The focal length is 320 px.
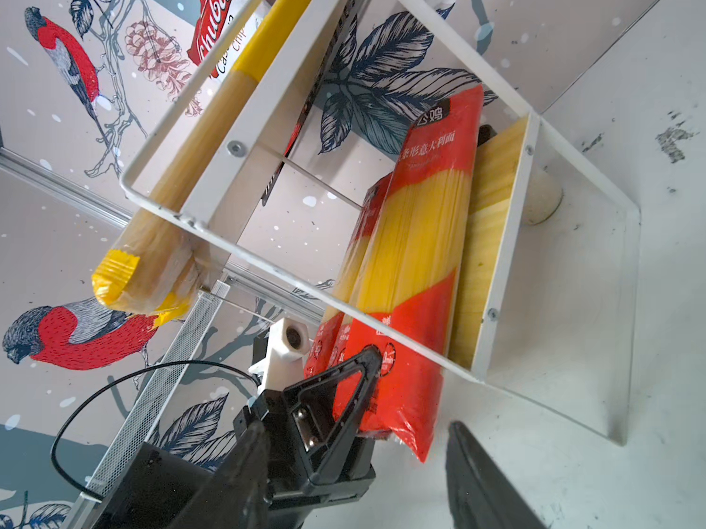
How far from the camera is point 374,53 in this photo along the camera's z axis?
0.54 metres

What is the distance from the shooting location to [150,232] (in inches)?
6.50

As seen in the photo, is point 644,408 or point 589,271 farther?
point 589,271

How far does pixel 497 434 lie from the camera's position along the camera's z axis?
33.8 centimetres

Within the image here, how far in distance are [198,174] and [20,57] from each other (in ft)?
2.75

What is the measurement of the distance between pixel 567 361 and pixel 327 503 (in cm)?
24.8

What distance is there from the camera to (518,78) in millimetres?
515

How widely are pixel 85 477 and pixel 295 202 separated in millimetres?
658

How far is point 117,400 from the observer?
69.9cm

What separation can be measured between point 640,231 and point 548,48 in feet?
1.12

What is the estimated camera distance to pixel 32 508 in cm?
57.0

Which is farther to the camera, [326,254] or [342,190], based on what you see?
[326,254]

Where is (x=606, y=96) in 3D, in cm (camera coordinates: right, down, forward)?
(33.2, -20.6, 40.4)

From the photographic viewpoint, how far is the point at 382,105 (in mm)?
590

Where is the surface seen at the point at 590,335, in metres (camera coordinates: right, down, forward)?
(0.223, 0.062, 0.296)

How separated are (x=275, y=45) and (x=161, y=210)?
12.5cm

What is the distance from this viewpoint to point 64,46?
615 millimetres

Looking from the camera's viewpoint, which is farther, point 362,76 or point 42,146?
point 42,146

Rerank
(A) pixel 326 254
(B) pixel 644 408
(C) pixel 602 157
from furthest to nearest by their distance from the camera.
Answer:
(A) pixel 326 254
(C) pixel 602 157
(B) pixel 644 408

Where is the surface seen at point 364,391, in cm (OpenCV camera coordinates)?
(0.8, 7.9, 21.5)

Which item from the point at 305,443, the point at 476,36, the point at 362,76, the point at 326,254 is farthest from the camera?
the point at 326,254

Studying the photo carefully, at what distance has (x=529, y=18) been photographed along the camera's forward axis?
1.516ft

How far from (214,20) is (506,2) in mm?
438
